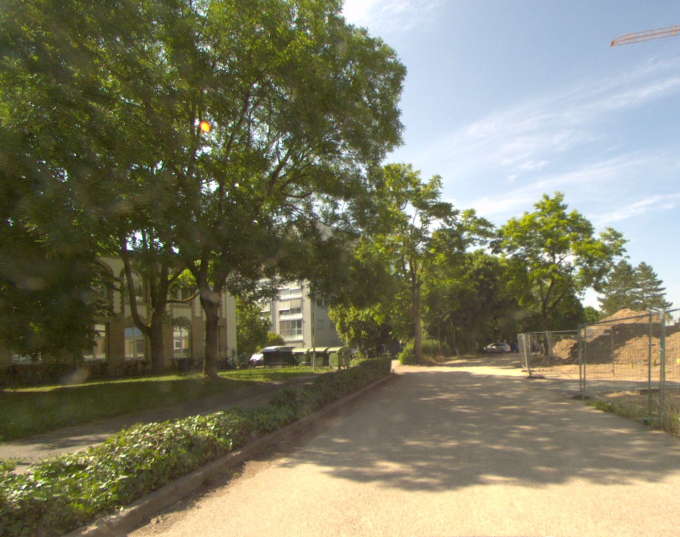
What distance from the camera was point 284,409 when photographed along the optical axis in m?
7.84

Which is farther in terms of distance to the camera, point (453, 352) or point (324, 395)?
point (453, 352)

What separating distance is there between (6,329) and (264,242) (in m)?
7.35

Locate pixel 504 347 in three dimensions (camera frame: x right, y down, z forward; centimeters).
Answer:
(2216, 1020, 5034)

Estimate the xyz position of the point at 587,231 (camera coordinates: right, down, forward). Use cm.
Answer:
(1695, -270, 2583)

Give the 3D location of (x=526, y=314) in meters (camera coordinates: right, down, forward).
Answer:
(29.45, 6.76, 59.01)

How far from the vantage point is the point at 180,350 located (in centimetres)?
3001

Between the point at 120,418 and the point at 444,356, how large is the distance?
87.9 ft

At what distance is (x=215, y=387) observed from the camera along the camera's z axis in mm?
14779

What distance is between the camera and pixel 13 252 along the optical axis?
10475 millimetres

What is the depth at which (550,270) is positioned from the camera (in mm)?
24368

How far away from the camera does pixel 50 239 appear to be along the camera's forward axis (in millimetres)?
8863

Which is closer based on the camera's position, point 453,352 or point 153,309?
point 153,309

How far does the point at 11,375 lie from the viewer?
72.7 feet

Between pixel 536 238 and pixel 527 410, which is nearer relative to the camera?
pixel 527 410

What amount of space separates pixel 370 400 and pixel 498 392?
4.25 metres

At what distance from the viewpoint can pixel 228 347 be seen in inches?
1252

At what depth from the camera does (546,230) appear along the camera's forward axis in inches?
981

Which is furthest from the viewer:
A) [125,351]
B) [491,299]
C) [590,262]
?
[491,299]

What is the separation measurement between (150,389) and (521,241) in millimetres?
22311

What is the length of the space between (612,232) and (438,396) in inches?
803

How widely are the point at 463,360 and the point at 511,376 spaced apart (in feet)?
44.3

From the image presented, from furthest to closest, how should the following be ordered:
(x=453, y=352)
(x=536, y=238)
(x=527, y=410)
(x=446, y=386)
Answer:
(x=453, y=352) → (x=536, y=238) → (x=446, y=386) → (x=527, y=410)
